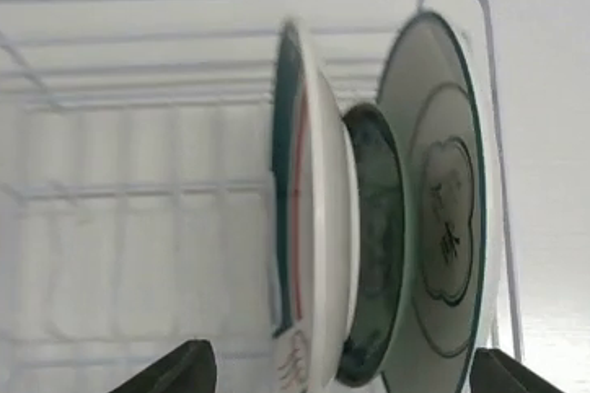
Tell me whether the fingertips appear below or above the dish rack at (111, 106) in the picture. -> In the picture, the fingertips are below the dish rack at (111, 106).
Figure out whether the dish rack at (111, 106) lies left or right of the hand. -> For the dish rack at (111, 106), it's left.
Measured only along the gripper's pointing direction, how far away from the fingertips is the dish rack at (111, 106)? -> Roughly 11.5 inches ahead of the tips.
